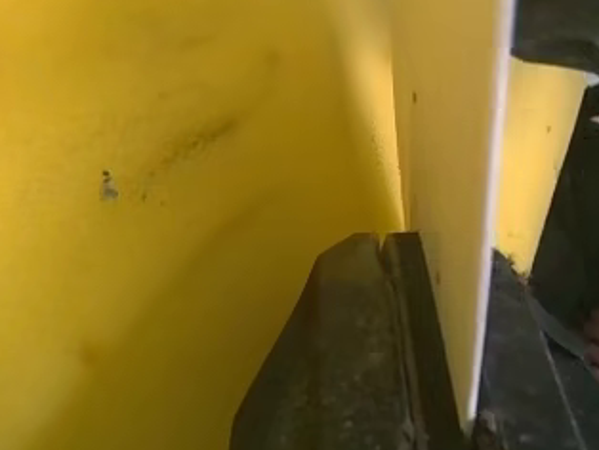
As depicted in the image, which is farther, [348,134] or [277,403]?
[348,134]

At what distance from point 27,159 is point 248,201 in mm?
32

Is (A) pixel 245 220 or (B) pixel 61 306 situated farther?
(A) pixel 245 220

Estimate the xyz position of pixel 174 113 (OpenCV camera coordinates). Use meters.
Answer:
(-0.014, -0.012, 0.084)

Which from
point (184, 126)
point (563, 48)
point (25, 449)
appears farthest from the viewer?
point (563, 48)

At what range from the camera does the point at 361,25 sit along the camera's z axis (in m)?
0.128

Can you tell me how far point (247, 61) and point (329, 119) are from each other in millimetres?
21

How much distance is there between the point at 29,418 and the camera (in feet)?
0.211

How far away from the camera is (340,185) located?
0.114 meters

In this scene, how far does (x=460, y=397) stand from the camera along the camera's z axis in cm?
6.2

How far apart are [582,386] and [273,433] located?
0.027 meters

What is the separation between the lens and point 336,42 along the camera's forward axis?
0.119m

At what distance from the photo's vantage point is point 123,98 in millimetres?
77

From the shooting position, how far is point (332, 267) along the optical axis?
9.0 cm

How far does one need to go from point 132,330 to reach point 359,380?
23mm

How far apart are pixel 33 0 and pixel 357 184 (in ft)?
0.203

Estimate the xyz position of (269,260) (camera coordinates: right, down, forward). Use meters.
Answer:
(-0.004, 0.004, 0.095)

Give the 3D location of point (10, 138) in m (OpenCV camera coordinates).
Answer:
(-0.025, -0.008, 0.066)

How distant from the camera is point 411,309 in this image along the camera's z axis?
0.254 feet

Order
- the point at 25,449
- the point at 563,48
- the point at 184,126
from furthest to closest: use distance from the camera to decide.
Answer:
the point at 563,48, the point at 184,126, the point at 25,449

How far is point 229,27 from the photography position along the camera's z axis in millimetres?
95

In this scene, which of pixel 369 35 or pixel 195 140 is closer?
pixel 195 140
